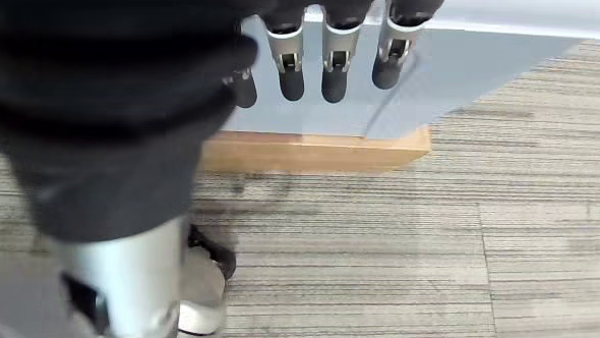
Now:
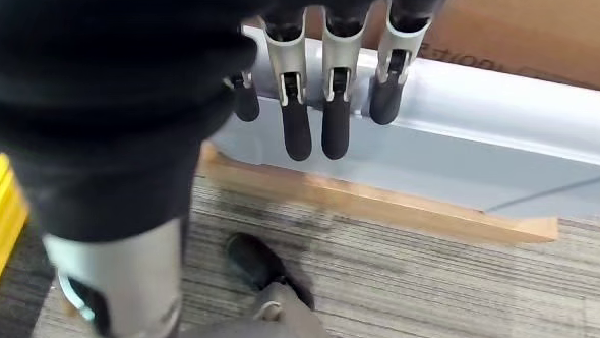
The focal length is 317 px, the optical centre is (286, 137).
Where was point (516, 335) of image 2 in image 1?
[423, 247]
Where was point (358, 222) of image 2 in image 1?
[271, 175]
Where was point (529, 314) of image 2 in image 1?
[432, 227]
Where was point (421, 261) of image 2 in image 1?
[333, 199]
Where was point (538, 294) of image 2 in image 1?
[438, 208]
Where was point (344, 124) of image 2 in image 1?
moved
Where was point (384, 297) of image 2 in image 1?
[303, 239]
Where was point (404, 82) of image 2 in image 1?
moved
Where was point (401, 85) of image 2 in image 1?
moved
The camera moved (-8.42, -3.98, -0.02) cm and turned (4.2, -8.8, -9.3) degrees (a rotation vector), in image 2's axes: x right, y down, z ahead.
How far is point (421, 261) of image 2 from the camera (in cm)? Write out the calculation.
In image 1: (333, 199)
Lens distortion: small
Corrected for the turn = (333, 199) rotated by (-4.2, 8.8, 9.3) degrees = (372, 237)
Shift in x = 372 − 421 = -49 px
Pixels from centre = 372 − 286 = 86 px
Depth = (focal length × move right − pixels from centre × move ahead) ÷ shift = (317 × (-8.42) − 86 × (-0.02)) ÷ (-49) = (-2669.14 − (-1.72)) ÷ (-49) = -2667.42 ÷ (-49) = 54.4 cm
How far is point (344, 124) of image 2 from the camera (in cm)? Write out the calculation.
In image 1: it moved, so can't triangulate
Depth ≈ 16.8 cm
